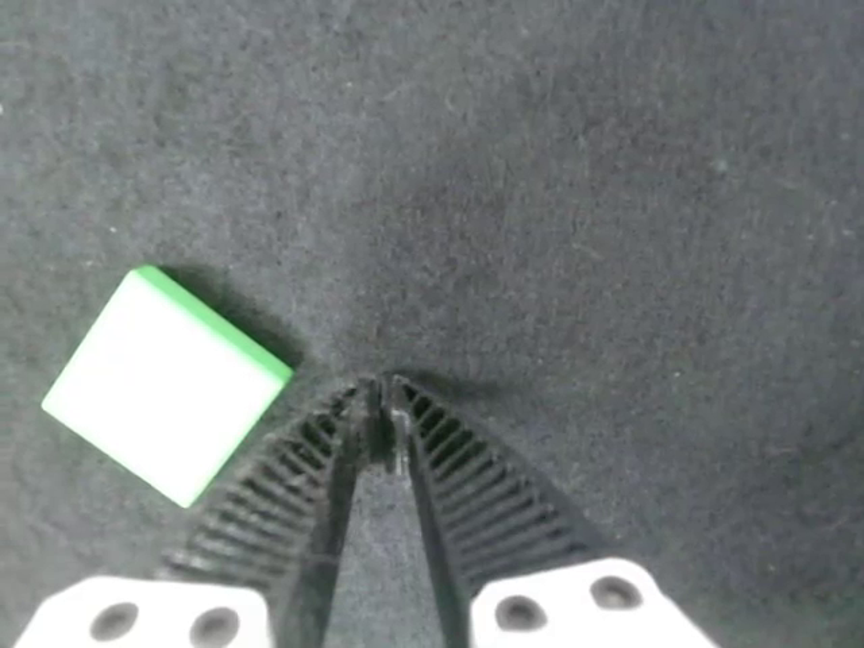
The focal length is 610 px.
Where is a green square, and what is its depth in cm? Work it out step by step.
Pixel: (166, 385)
Edges: (90, 331), (239, 442)
Span in pixels = √((239 - 90)² + (442 - 331)²) = 186 px
Real span ≈ 3.5 cm
Depth = focal length × real span / span in pixels = 610 × 3.5 / 186 = 11.5 cm
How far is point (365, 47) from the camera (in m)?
0.111
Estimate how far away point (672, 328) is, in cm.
11.8
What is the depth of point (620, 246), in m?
0.116
